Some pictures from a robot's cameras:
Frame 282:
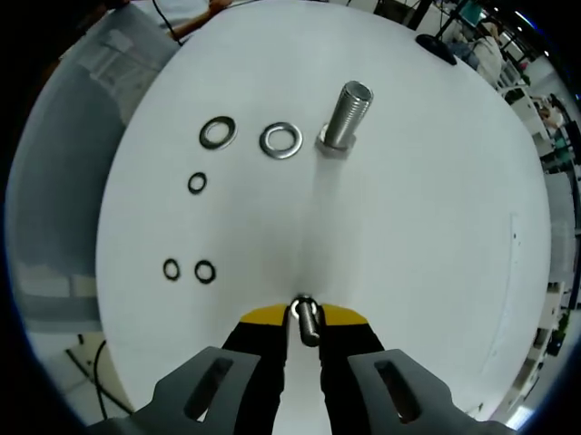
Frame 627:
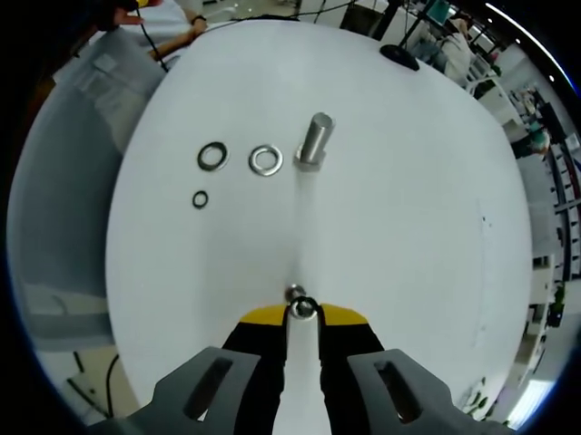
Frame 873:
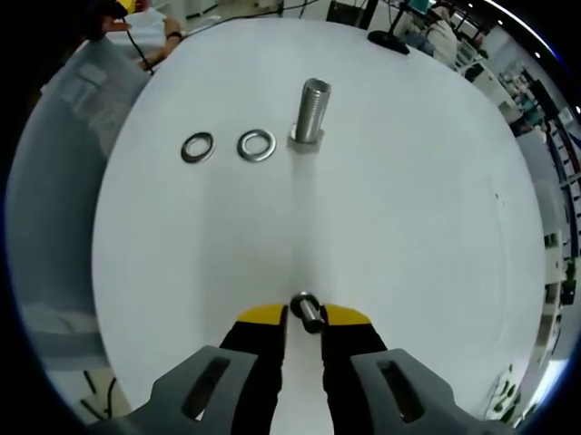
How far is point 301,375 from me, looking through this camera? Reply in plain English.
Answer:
The z-distance from the camera to point 301,375 is 12.1 centimetres.
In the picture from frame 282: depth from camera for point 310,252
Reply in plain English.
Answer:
The z-distance from the camera to point 310,252 is 13.9 centimetres.
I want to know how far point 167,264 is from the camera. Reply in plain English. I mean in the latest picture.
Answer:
Measured from the camera, point 167,264 is 13.0 centimetres away.
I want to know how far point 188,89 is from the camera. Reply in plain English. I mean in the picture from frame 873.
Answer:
Point 188,89 appears at a camera distance of 17.5 centimetres.
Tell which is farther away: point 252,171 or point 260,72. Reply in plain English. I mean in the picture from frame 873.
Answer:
Comparing point 252,171 with point 260,72, the object at greater depth is point 260,72.
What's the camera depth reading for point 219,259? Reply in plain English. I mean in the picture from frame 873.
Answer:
Seen from the camera, point 219,259 lies at a depth of 13.7 centimetres.
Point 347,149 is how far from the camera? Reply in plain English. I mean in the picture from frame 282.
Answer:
The scene depth at point 347,149 is 14.0 centimetres.
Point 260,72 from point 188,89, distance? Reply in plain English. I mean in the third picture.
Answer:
The straight-line distance between point 260,72 and point 188,89 is 9.6 centimetres.
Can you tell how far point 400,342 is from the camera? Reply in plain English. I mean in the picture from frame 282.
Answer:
From where the picture was taken, point 400,342 is about 13.4 centimetres away.
